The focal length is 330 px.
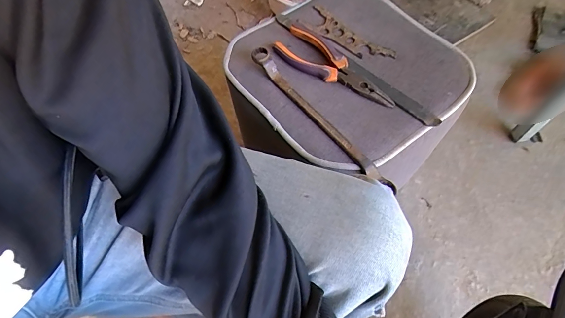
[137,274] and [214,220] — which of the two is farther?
[137,274]

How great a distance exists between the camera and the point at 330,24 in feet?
1.602

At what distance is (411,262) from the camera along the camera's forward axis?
2.096ft

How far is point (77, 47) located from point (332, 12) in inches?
15.62

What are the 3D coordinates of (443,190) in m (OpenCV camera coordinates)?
(0.340, 0.067, 0.695)

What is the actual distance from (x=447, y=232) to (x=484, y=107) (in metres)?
0.301

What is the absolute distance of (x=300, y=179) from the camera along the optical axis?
0.295 metres

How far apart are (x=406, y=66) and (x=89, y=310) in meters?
0.497

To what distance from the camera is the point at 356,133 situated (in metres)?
0.411

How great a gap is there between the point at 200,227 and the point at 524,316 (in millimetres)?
258

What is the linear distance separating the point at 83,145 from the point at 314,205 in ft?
0.569

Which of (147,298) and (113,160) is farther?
(147,298)

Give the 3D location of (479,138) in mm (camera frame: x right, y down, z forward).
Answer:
(441, -47, 737)

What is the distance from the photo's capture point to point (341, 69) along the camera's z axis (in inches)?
17.46

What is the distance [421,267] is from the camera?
632 mm

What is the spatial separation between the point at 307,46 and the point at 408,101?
164 millimetres

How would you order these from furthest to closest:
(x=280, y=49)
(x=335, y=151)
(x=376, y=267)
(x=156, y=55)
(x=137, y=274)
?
(x=280, y=49) > (x=335, y=151) > (x=137, y=274) > (x=376, y=267) > (x=156, y=55)

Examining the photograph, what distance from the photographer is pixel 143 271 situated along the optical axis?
0.331m

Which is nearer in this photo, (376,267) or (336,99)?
(376,267)

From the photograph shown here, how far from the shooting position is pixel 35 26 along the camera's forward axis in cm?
14.7

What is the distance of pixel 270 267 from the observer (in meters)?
0.240

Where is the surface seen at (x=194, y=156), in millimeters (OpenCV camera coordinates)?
(-59, -2, 218)

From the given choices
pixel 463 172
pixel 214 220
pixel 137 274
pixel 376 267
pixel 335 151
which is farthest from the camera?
pixel 463 172
